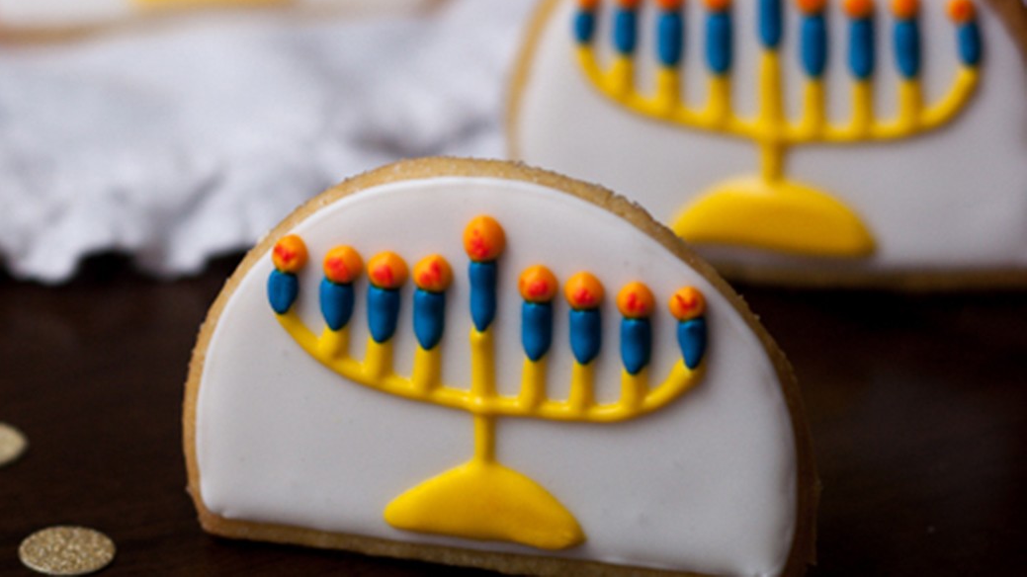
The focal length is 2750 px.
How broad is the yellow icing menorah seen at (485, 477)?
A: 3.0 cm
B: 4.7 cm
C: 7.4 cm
B
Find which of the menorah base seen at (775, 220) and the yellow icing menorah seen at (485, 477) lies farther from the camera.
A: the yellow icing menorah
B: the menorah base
B
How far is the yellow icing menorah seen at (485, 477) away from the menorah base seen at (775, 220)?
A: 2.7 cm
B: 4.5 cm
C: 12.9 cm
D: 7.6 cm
D
